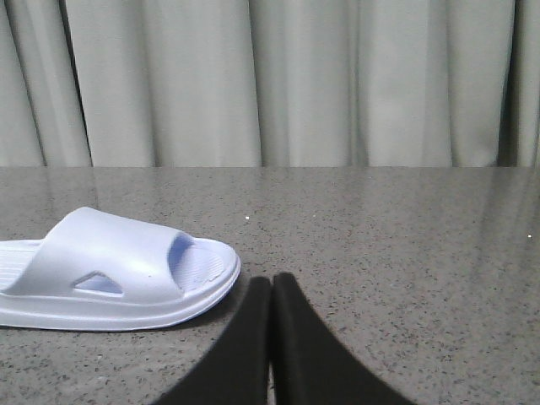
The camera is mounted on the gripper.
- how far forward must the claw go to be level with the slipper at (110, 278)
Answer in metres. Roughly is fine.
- 0.13 metres more.
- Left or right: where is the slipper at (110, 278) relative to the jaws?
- Left.
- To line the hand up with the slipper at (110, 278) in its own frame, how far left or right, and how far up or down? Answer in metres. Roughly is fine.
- The gripper should go 0.10 metres left and 0.07 metres down.
